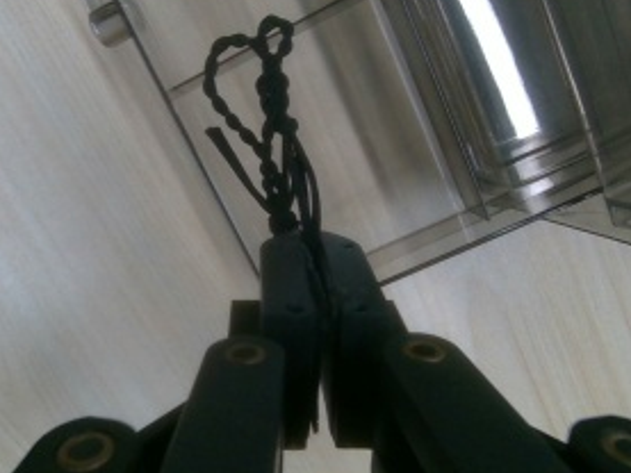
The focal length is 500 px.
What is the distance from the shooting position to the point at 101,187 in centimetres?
17.9

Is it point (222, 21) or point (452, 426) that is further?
point (222, 21)

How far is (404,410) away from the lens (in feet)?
0.214

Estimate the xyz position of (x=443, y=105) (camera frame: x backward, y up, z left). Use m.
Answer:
(-0.192, 0.049, -0.047)

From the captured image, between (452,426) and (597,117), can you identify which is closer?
(452,426)

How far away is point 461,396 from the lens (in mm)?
64

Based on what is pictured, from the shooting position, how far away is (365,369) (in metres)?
0.080

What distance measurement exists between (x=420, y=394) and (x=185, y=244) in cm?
14.0

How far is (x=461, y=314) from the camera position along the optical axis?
20.8 cm

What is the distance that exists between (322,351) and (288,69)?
12.4 cm

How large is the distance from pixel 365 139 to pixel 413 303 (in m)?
0.068

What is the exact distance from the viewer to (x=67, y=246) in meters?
0.181

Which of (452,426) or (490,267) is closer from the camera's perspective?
(452,426)

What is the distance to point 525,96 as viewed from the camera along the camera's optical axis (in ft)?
0.640

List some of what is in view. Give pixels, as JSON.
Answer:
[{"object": "black braided cord", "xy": [269, 126]}]

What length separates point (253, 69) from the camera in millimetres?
179

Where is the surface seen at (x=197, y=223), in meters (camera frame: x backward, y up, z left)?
(-0.187, 0.005, 0.046)
